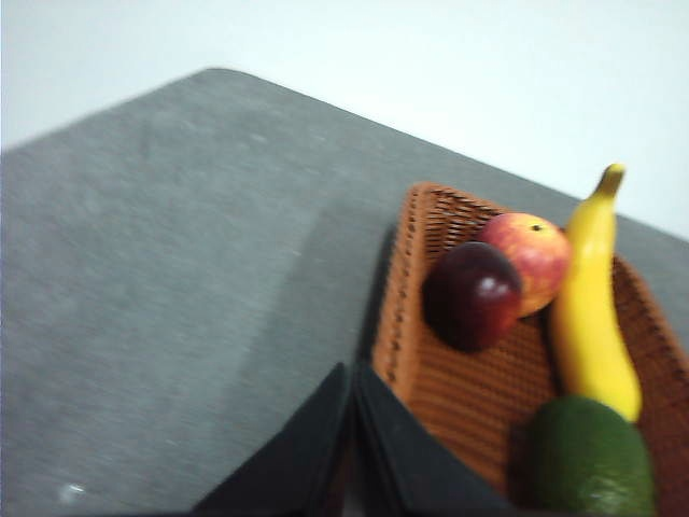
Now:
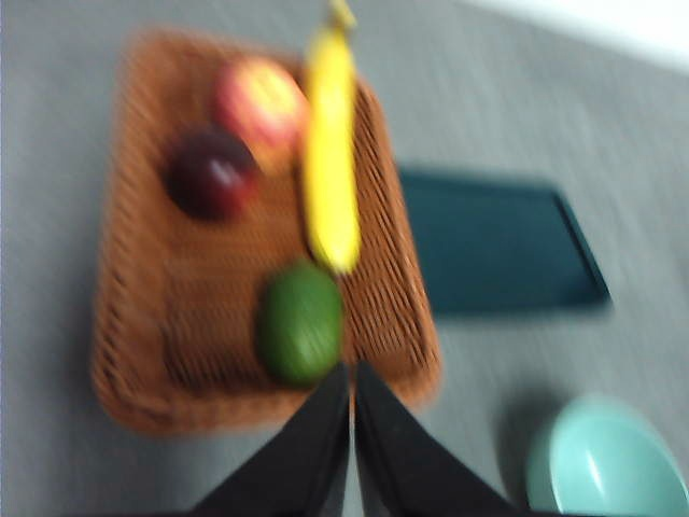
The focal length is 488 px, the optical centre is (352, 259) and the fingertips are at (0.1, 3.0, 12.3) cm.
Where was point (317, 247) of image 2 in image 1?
[586, 394]
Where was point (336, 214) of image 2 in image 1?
[610, 362]
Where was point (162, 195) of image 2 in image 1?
[419, 313]
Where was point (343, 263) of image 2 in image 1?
[627, 415]
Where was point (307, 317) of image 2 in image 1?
[603, 456]
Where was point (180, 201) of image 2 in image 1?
[433, 323]
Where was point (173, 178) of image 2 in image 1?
[431, 298]
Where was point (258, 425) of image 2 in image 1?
out of view
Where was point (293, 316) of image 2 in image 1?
[576, 452]
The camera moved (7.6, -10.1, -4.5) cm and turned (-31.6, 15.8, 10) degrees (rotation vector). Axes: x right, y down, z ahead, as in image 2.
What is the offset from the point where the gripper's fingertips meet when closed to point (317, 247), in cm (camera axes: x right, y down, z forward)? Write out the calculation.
Match in image 1: (586, 394)
Lens distortion: small
Without the rotation = (586, 394) rotated by (31.6, -15.8, -10) degrees = (432, 88)
Shift in y = 88 - 247 = -159 px
Pixels from centre = 88 - 259 = -171 px
Depth = (focal length * move down - pixels from centre * move ahead) / shift = (488 * (-10.1) - (-171) * (-4.5)) / (-159) = (-4928.8 - 769.5) / (-159) = -5698.3 / (-159) = 35.8 cm
Right of the camera = (x - centre x) * depth / focal length = (317 - 352) * 35.8 / 488 = -2.6 cm
Down from the camera = (y - centre y) * depth / focal length = (247 - 259) * 35.8 / 488 = -0.9 cm
Offset = (right, down, depth) - fingertips = (-2.6, -0.9, 35.8) - (0.1, 3.0, 12.3) = (-2.7, -3.9, 23.5) cm
Would the fingertips close on that exact spot? no
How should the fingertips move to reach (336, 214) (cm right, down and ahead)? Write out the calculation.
Match in image 1: (610, 362)
Lens distortion: small
Without the rotation = (610, 362) rotated by (31.6, -15.8, -10) degrees = (453, 53)
Shift in y = 53 - 214 = -161 px
Pixels from centre = 53 - 259 = -206 px
Depth = (focal length * move down - pixels from centre * move ahead) / shift = (488 * (-10.1) - (-206) * (-4.5)) / (-161) = (-4928.8 - 927) / (-161) = -5855.8 / (-161) = 36.4 cm
Right of the camera = (x - centre x) * depth / focal length = (336 - 352) * 36.4 / 488 = -1.2 cm
Down from the camera = (y - centre y) * depth / focal length = (214 - 259) * 36.4 / 488 = -3.4 cm
Offset = (right, down, depth) - fingertips = (-1.2, -3.4, 36.4) - (0.1, 3.0, 12.3) = (-1.3, -6.4, 24.1) cm
Would the fingertips close on that exact spot? no
